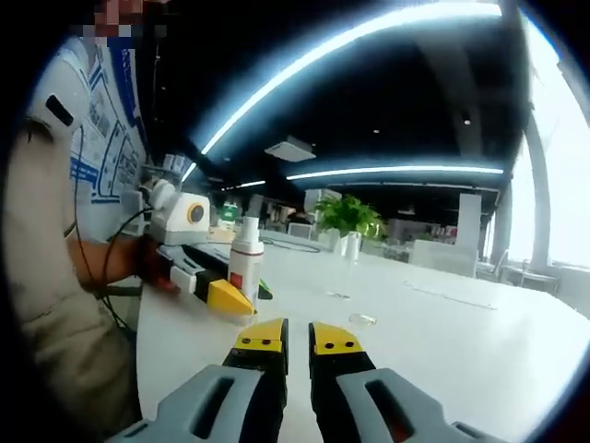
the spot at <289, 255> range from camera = 0.722 meters
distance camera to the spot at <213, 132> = 3.717 meters
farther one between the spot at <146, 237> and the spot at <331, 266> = the spot at <331, 266>
